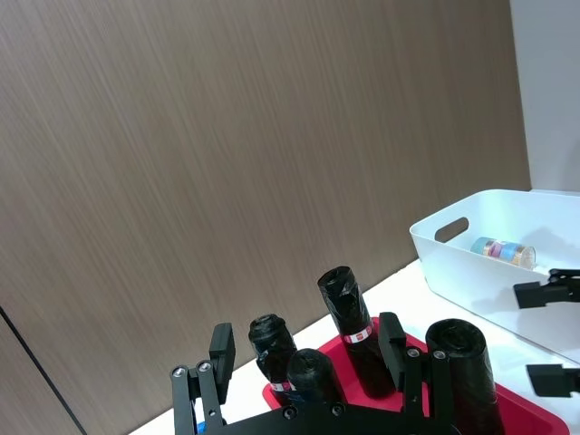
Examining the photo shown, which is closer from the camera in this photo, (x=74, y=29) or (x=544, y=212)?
(x=74, y=29)

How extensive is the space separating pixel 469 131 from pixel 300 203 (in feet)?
1.332

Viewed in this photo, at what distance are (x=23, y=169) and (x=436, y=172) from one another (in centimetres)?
67.0

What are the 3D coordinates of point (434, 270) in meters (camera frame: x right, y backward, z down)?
(0.223, -0.554, 0.090)

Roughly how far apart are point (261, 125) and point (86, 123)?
234 millimetres

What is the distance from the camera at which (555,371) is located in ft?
0.656

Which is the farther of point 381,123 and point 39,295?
point 381,123

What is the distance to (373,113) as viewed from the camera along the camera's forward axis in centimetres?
62.3

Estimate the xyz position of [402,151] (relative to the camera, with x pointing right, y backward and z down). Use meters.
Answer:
(0.206, -0.662, -0.113)

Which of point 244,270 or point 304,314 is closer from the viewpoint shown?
point 244,270

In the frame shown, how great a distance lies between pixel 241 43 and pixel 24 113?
0.951 feet

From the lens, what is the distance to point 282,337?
369 millimetres

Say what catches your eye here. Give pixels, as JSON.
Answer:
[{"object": "white box", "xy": [453, 246]}]

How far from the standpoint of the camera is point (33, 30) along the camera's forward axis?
411 millimetres

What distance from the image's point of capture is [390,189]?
0.661 m

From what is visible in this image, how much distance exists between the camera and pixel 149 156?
480 millimetres

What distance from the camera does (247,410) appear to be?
487 millimetres

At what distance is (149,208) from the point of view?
1.603ft
